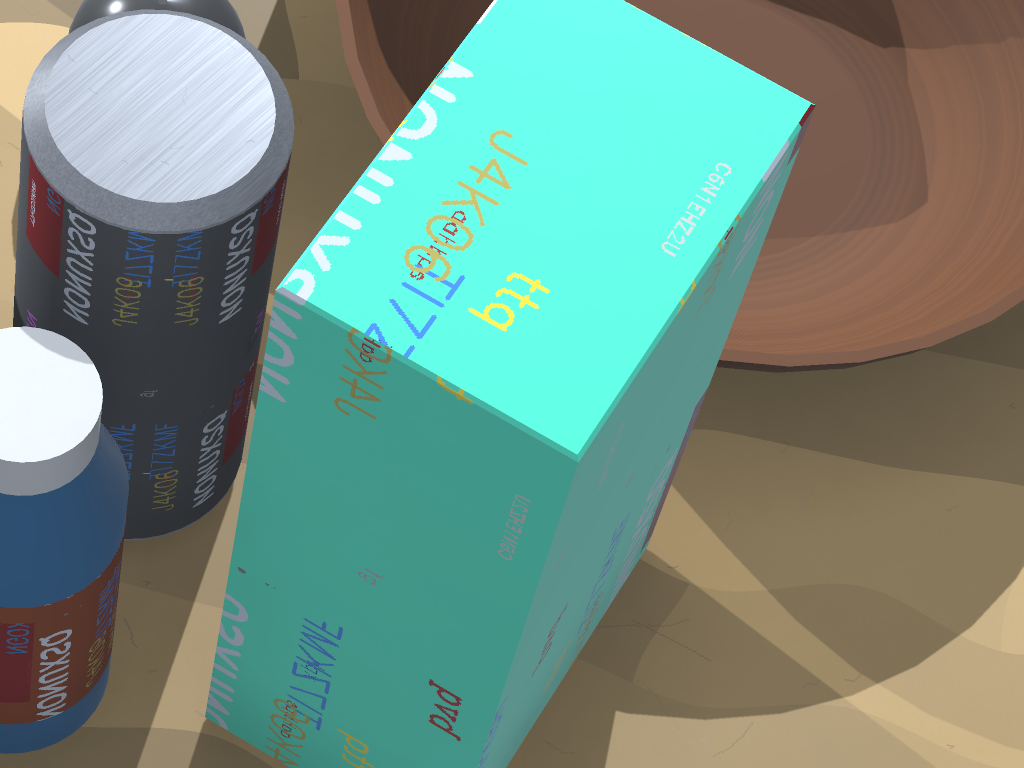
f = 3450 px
Depth of point [357, 570] from the viewer?
=> About 26.3 in.
Let me know the depth of the can at [156, 239].
=> About 26.2 in.
closer one? point [320, 125] / point [533, 496]
=> Point [533, 496].
Tell me the distance from the viewpoint to point [8, 179].
=> About 32.2 in.
For this image, is the box at [490, 385] less than 13 in away from the camera? True or false?
=> False.
